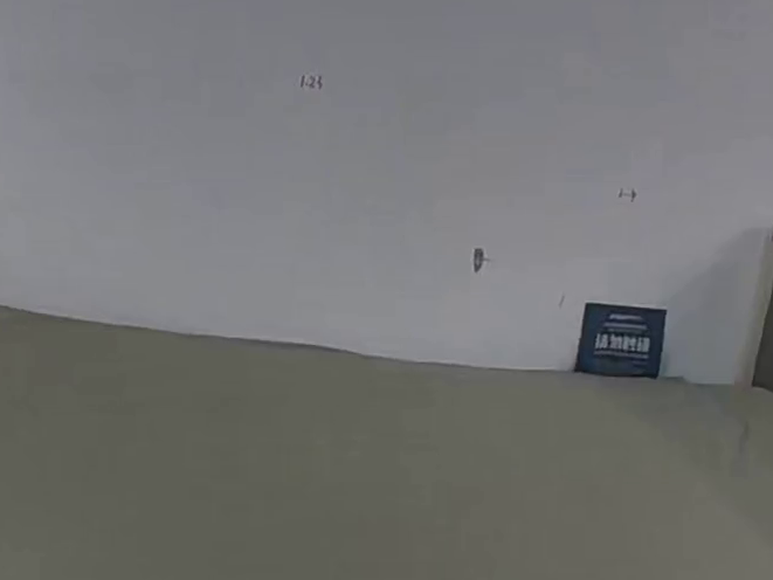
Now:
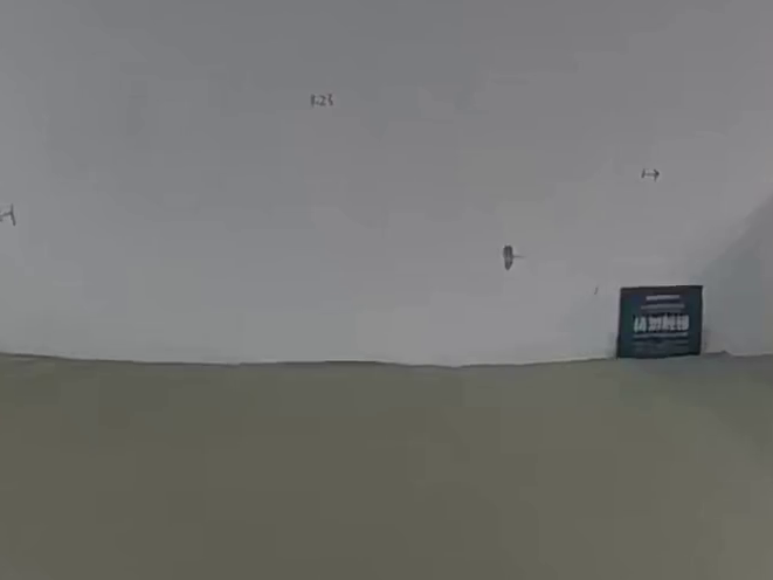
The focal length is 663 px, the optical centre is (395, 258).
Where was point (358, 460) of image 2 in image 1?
[310, 440]
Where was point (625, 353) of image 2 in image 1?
[584, 368]
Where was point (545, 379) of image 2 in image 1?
[502, 384]
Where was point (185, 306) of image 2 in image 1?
[151, 272]
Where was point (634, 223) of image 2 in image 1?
[606, 241]
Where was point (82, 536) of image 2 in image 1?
[26, 485]
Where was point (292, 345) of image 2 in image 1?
[254, 323]
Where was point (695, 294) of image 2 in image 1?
[658, 317]
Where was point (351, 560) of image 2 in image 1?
[295, 537]
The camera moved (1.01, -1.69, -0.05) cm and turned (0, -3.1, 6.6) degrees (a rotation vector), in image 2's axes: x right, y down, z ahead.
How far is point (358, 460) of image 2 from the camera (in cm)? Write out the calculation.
Same point in image 1: (310, 440)
Lens distortion: small
With the camera's turn undone = (310, 440) rotated by (0, 3.1, -6.6) degrees = (367, 446)
Shift in y = 446 - 460 = -14 px
Pixels from centre = 446 - 258 = 188 px
Depth = (focal length * move down - pixels from centre * move ahead) / shift = (663 * (-1.69) - 188 * (-0.05)) / (-14) = (-1120.47 - (-9.4)) / (-14) = -1111.07 / (-14) = 79.4 cm
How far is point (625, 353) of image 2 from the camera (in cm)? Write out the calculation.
Same point in image 1: (584, 368)
Lens distortion: too large to triangulate
Depth by eye: about 123.7 cm
